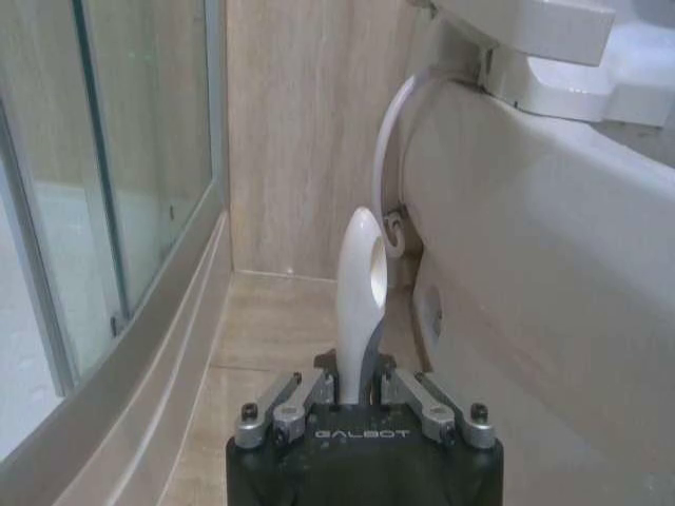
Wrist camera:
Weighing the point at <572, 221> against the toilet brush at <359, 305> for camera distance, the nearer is the toilet brush at <359, 305>.
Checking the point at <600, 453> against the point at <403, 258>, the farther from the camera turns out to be the point at <403, 258>.
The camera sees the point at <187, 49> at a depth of 59 centimeters.
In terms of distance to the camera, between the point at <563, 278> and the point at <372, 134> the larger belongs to the point at <372, 134>.
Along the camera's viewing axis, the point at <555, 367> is 34 centimeters out.
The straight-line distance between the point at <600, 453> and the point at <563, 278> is 13 centimeters.
